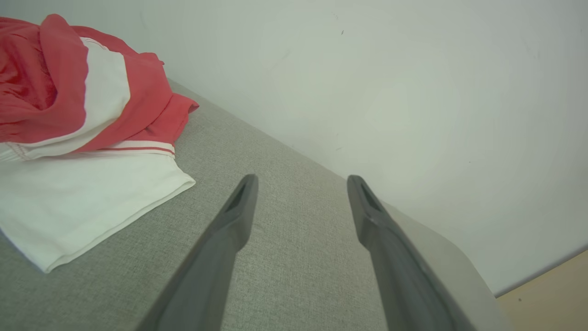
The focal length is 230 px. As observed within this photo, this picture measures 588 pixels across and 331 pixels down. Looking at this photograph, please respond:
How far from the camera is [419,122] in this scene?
0.632m

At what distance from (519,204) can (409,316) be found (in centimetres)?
110.3

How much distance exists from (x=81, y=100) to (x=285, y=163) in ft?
0.896

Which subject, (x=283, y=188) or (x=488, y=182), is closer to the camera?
(x=283, y=188)

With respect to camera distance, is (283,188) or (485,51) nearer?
(283,188)

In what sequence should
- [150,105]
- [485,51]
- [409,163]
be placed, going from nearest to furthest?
[150,105], [485,51], [409,163]

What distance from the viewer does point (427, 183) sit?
2.435 ft

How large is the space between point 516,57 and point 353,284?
0.721 metres

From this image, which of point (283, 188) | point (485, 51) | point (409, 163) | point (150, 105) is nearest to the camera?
point (150, 105)

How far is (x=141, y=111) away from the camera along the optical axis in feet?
0.793

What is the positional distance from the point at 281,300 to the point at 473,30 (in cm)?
71.3

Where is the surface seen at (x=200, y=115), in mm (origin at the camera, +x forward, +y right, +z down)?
(360, -151, -96)

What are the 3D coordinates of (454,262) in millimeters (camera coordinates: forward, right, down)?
(541, 402, 219)

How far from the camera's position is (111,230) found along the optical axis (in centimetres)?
17.3

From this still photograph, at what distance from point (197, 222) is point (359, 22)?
0.548m

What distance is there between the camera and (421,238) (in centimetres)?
52.3

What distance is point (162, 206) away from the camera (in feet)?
0.688

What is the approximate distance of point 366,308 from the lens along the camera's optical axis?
10.27 inches

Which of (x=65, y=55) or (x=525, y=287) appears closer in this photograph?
(x=65, y=55)

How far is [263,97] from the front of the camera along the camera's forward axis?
0.588m

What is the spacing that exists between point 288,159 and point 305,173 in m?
0.042

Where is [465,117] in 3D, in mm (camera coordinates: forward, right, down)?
(626, 494, -163)

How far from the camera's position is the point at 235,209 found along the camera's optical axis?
0.283 ft
